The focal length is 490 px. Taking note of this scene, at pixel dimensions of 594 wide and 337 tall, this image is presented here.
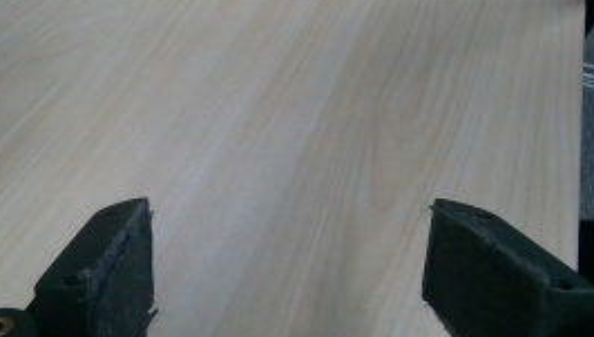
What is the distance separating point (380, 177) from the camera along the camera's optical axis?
0.198 metres

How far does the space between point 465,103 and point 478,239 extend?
154 millimetres

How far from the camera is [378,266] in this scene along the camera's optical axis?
17.1cm

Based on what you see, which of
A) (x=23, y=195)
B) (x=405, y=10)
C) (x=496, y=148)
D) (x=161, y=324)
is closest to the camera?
(x=161, y=324)

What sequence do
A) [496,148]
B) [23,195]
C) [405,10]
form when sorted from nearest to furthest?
[23,195], [496,148], [405,10]

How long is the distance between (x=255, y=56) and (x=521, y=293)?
0.190 metres

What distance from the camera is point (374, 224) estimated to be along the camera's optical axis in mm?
183

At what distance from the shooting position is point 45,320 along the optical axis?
64mm

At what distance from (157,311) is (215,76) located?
0.120 metres

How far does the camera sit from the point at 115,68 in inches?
9.10

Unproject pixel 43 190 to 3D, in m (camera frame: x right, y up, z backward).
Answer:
(-0.100, -0.009, -0.182)

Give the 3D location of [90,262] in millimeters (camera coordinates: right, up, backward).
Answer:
(-32, -14, -71)

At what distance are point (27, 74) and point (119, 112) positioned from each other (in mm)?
56

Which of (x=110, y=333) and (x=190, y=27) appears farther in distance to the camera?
(x=190, y=27)

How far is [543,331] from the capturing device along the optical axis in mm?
72

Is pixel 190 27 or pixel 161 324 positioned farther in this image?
pixel 190 27

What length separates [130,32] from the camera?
251 millimetres

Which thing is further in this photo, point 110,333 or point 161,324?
point 161,324

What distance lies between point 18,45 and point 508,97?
0.786 ft

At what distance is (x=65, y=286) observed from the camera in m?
0.064

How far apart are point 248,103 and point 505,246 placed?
15.5 cm

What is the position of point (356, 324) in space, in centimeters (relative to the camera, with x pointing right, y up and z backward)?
(1.9, -5.1, -15.7)

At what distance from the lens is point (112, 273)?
0.074 meters
